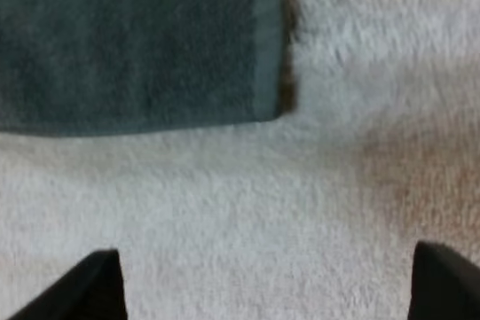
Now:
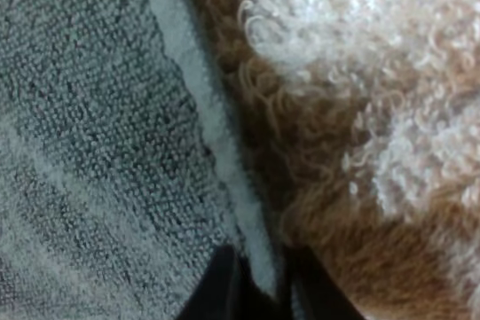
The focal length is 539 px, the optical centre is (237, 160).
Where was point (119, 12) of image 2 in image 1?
out of view
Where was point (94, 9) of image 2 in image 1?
out of view
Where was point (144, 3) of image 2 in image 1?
out of view
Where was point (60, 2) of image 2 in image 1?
out of view
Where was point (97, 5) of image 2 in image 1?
out of view
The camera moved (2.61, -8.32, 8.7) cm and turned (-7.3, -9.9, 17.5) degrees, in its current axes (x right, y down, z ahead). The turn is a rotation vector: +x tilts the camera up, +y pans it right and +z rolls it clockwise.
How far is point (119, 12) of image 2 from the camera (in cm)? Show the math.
In image 1: out of view, so can't triangulate
Estimated depth ~ 11.2 cm
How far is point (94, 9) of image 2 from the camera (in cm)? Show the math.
In image 1: out of view, so can't triangulate
Estimated depth ~ 11.5 cm
